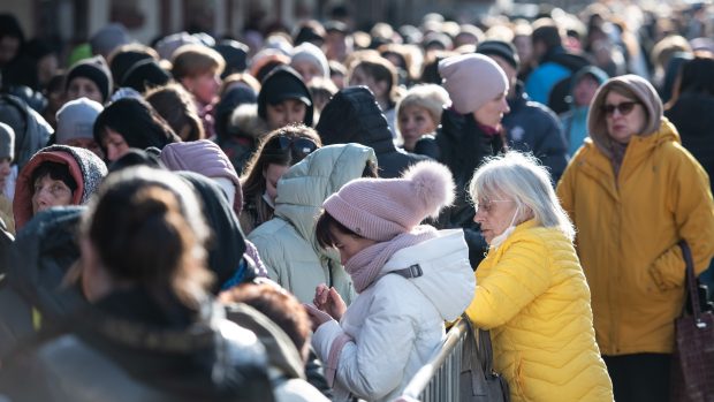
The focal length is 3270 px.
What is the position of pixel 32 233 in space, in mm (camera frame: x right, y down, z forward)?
(-811, 81, 8187)

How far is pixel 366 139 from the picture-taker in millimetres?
15211

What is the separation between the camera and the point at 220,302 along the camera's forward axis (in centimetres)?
784

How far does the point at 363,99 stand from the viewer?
15664mm

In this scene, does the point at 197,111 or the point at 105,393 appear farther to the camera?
the point at 197,111

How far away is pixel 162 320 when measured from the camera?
623 cm

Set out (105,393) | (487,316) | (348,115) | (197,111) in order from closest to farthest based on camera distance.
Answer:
1. (105,393)
2. (487,316)
3. (348,115)
4. (197,111)

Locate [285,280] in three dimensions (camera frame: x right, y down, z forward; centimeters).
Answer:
(-27, 30, 1217)

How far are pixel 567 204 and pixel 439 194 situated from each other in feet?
18.3

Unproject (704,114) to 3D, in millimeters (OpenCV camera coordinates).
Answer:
(2077, -517, 19578)

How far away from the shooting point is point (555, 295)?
12.2 meters

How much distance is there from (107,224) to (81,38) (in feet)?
114

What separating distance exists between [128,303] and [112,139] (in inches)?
309

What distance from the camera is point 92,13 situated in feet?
140

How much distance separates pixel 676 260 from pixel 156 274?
9624mm

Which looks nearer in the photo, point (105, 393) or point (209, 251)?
point (105, 393)

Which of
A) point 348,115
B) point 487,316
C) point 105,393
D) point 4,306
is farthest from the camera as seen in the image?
point 348,115

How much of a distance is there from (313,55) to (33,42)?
6.08 m

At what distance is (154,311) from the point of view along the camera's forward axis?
623cm

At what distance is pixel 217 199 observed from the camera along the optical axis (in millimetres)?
9031

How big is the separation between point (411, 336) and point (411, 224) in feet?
2.14

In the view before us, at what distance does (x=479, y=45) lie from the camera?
21.2m

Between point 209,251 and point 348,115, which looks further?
point 348,115
